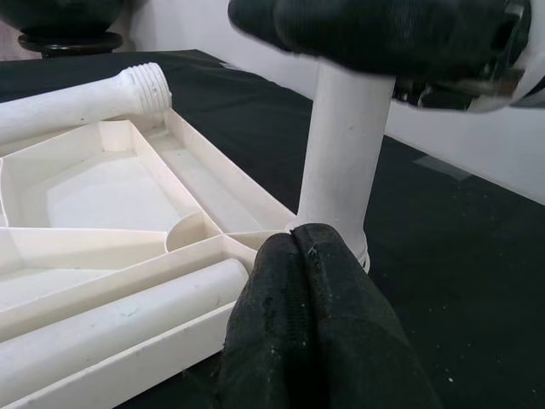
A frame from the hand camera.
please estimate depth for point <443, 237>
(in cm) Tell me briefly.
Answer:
Point <443, 237> is at a depth of 31.4 centimeters.
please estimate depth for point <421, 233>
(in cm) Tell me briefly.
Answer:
Point <421, 233> is at a depth of 31.5 centimeters.
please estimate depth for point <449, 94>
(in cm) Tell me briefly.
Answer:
Point <449, 94> is at a depth of 14.4 centimeters.
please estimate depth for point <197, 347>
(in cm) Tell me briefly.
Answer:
Point <197, 347> is at a depth of 19.0 centimeters.
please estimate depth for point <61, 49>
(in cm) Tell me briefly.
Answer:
Point <61, 49> is at a depth of 91.1 centimeters.
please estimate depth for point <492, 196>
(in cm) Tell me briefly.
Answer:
Point <492, 196> is at a depth of 38.6 centimeters.
